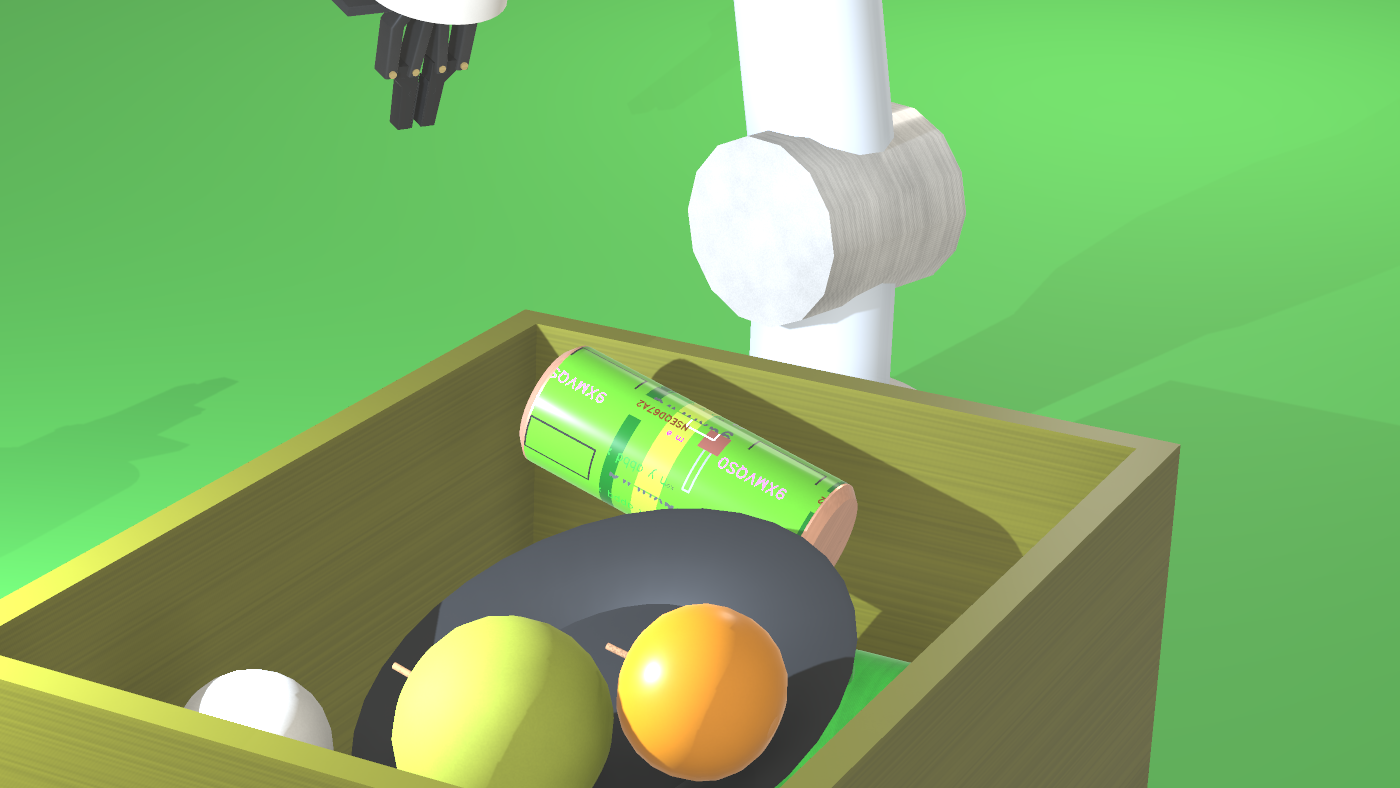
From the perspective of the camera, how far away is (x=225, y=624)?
1119 mm

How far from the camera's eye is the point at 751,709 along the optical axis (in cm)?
101.0

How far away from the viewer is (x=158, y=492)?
1.540 m

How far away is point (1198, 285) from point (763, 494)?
0.797 meters

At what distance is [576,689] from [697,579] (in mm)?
126

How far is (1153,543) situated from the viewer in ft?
3.867

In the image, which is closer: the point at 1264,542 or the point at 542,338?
the point at 542,338

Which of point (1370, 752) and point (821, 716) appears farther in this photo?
point (1370, 752)

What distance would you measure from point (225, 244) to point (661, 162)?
35.2 centimetres

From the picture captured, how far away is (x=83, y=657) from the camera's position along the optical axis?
1042mm

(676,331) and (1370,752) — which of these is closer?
(1370,752)

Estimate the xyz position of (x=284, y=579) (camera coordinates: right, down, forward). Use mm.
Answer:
(-160, 71, 1150)

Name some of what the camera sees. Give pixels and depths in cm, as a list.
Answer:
- can (672, 452): 118.9 cm

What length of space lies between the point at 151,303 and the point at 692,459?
71.1cm

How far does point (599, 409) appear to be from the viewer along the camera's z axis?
47.26 inches

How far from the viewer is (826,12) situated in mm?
1493

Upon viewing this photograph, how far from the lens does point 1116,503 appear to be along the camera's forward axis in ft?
3.699

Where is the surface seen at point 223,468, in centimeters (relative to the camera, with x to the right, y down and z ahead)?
(-25.0, 3.9, 157.3)
